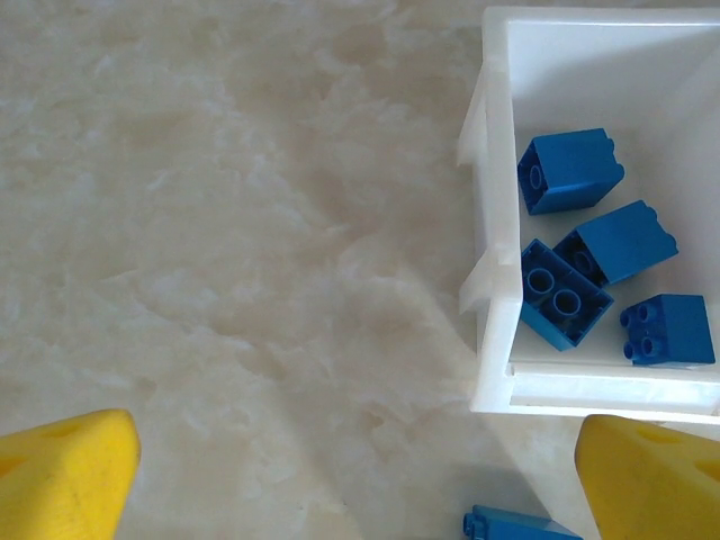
Q: Tell me the sideways offset of the small blue studded plastic brick @ 484,523 relative to the end effector.
A: It's 5.5 cm right.
Q: Tell me the sideways offset of the blue lego @ 570,169 relative to the end effector.
A: It's 11.0 cm right.
Q: What is the remaining forward travel for the fingers to reach the small blue studded plastic brick @ 484,523?
A: Looks like 5.2 cm.
Q: Moving forward 40 cm along where it's aimed, does the hand stay short of the blue lego @ 570,169? Yes or no?
A: No.
